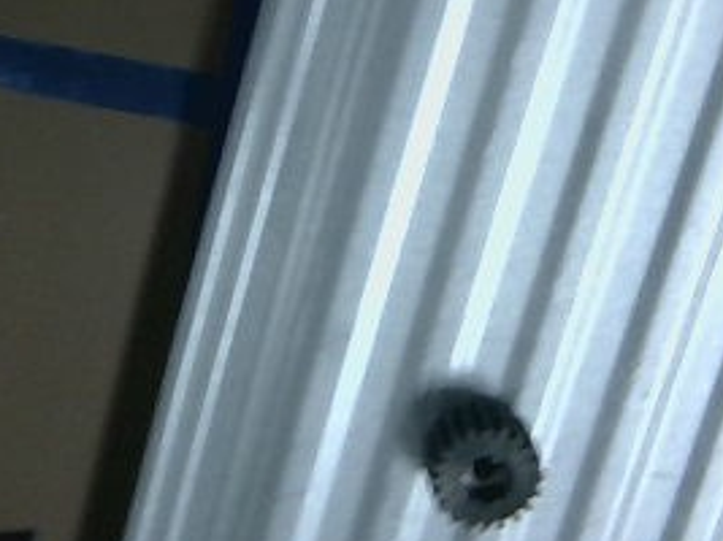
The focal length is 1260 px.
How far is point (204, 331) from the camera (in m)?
0.238
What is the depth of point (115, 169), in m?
0.236
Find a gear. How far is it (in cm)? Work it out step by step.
Pixel: (477, 453)
Opposite edges: (460, 395), (502, 521)
Apparent size = √((502 − 460)² + (521 − 395)²) = 133 px
True size ≈ 2.4 cm
Depth = focal length × true size / apparent size = 1260 × 2.4 / 133 = 22.7 cm
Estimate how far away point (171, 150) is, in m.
0.235
